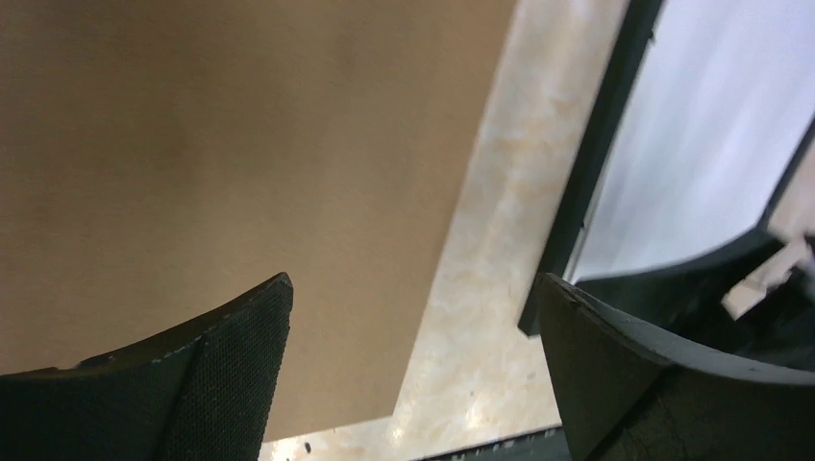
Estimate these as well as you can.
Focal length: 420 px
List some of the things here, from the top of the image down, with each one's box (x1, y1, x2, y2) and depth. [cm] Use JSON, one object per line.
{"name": "black plastic part", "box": [518, 0, 662, 335], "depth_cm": 25.7}
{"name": "brown cardboard sheet", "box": [0, 0, 514, 439], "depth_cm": 17.0}

